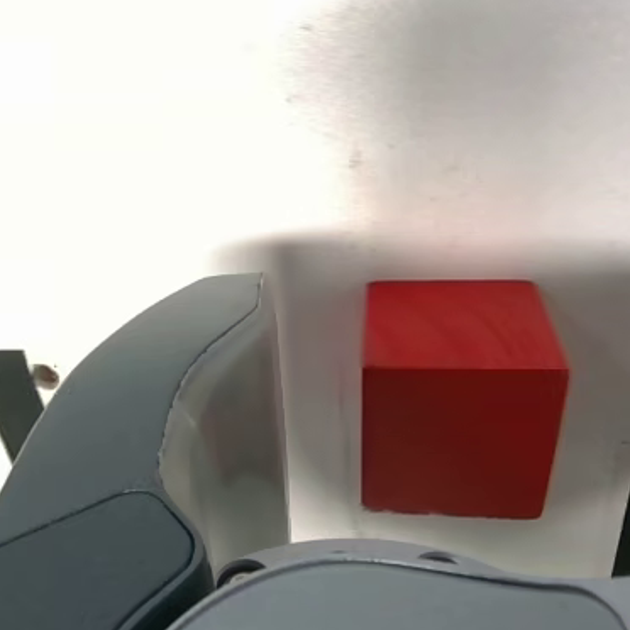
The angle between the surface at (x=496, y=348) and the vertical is 1 deg.
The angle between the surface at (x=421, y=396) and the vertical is 83 deg.
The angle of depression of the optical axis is 60 deg.
